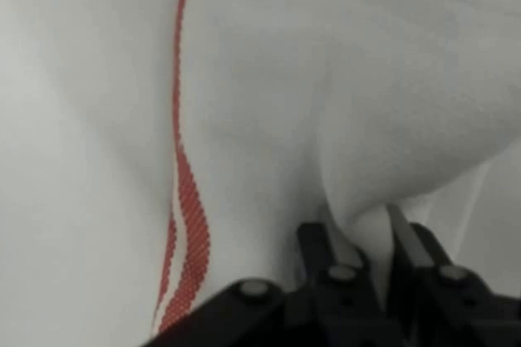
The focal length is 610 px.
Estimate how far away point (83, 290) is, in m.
0.220
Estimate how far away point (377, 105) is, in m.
0.149
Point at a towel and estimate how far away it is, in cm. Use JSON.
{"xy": [368, 70], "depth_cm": 15.0}
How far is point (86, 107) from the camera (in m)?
0.199
